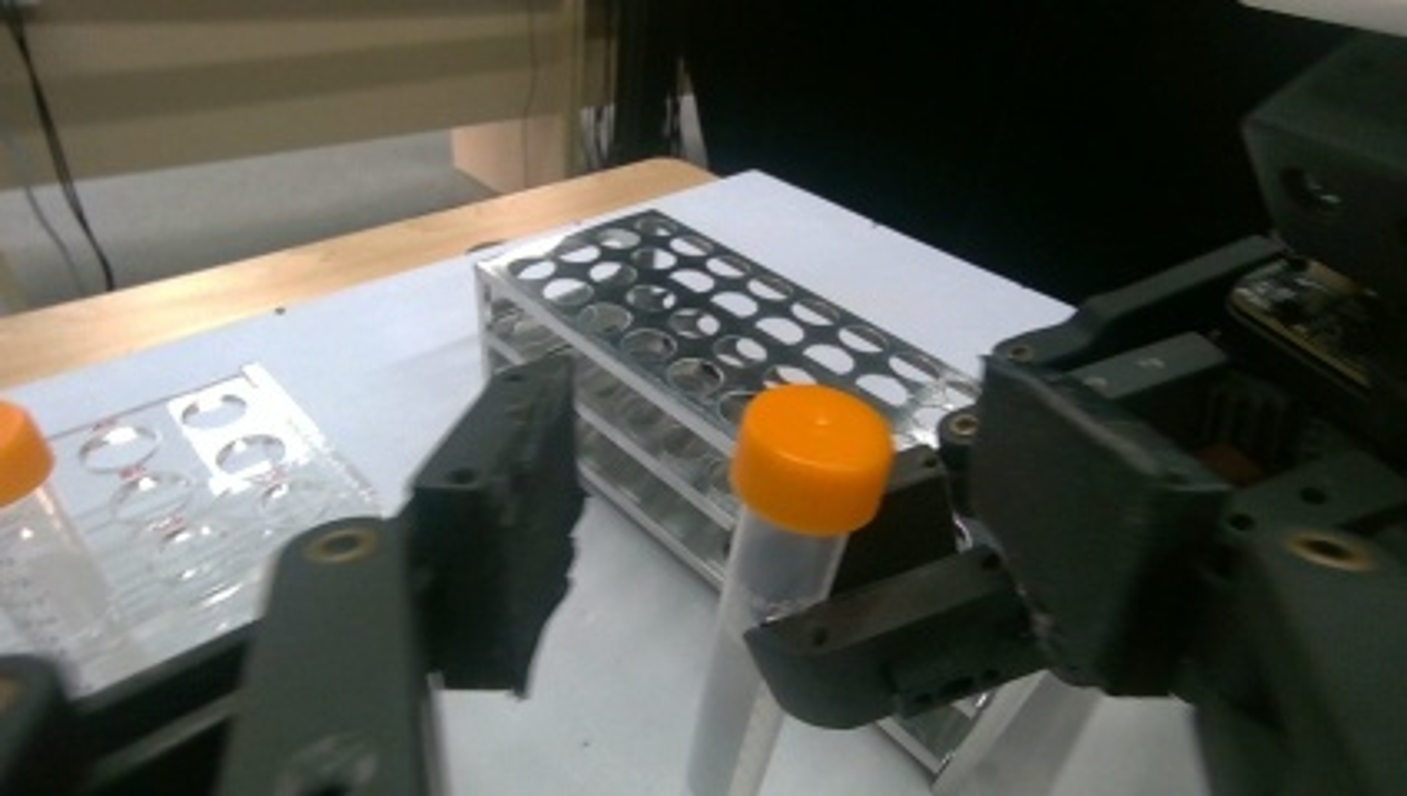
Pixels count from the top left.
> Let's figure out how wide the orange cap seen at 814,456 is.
2 centimeters
